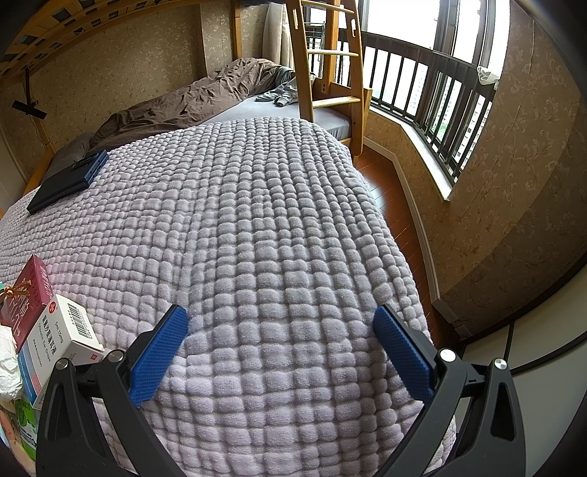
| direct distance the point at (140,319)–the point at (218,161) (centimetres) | 15 |
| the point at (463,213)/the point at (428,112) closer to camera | point at (463,213) |
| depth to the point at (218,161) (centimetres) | 20 |
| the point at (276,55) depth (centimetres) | 166 |
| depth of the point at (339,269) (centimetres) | 13 |
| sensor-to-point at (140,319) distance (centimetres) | 11 |
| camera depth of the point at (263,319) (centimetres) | 11 |
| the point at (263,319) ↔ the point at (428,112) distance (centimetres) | 189 |
